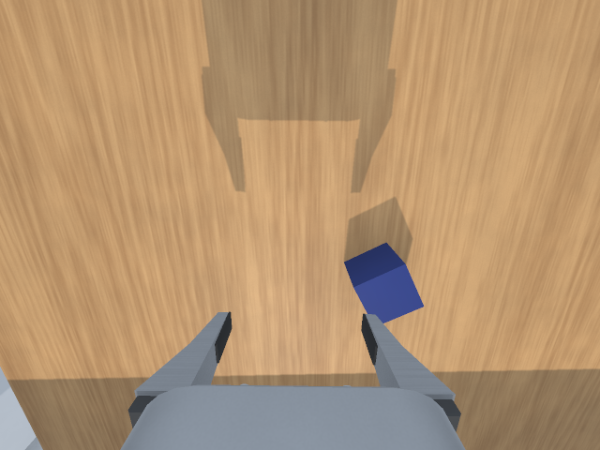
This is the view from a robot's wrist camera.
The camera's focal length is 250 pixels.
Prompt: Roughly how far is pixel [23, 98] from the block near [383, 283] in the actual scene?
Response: About 272 millimeters apart.

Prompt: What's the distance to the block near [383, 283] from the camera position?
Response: 170 millimeters.

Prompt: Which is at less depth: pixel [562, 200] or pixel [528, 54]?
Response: Pixel [528, 54] sits closer.

